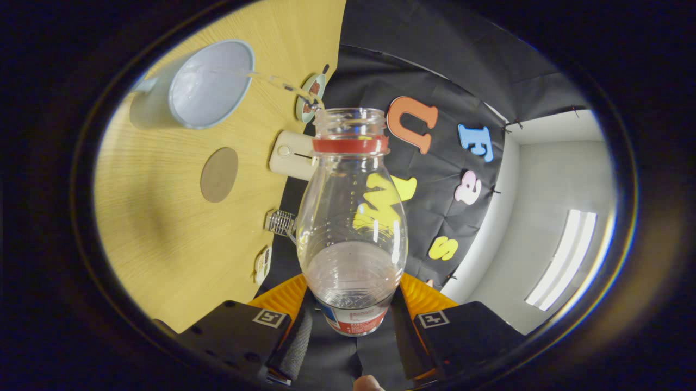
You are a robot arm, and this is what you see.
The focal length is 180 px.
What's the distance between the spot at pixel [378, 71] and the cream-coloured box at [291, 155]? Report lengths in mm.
about 784 mm
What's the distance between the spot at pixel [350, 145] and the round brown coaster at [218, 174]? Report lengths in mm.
about 286 mm
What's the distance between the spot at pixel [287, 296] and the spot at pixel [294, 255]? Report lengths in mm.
about 829 mm
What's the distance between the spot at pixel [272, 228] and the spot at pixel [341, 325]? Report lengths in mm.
about 486 mm
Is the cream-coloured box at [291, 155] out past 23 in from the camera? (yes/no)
no
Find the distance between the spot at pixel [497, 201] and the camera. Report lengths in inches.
about 46.9 in
